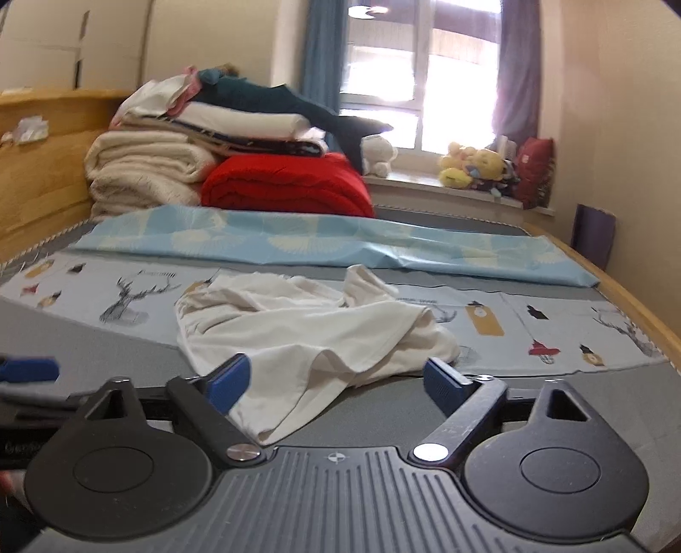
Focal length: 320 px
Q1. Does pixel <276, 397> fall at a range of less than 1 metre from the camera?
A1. yes

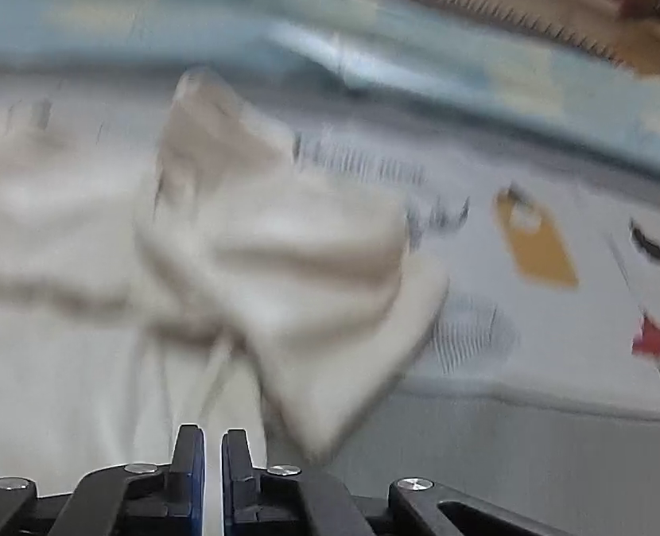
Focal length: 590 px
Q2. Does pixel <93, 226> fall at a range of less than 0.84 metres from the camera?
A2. yes

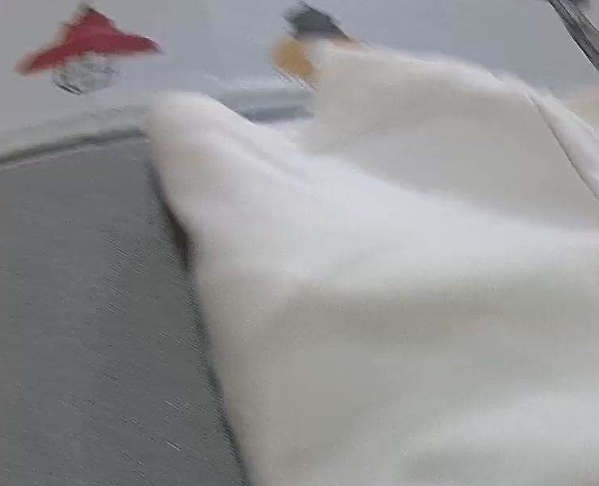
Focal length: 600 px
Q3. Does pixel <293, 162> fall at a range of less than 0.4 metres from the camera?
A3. yes

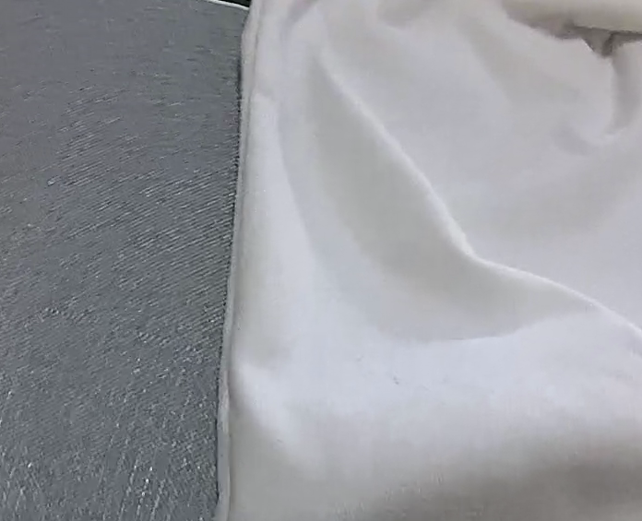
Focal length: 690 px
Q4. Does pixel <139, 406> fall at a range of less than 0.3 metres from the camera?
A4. yes

